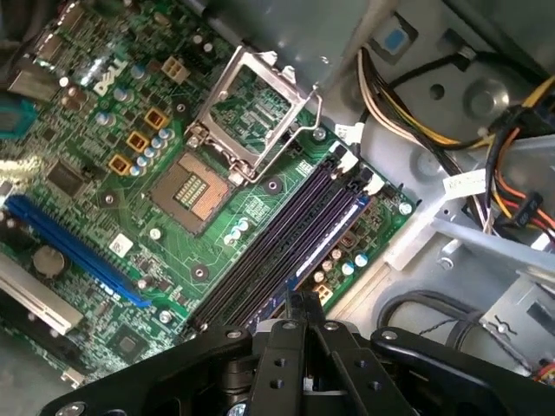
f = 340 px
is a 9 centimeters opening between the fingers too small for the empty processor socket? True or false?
false
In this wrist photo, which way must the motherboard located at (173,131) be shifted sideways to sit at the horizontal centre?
right
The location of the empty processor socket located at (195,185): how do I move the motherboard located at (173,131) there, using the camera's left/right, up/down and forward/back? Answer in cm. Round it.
right by 1 / down by 3 / forward by 0
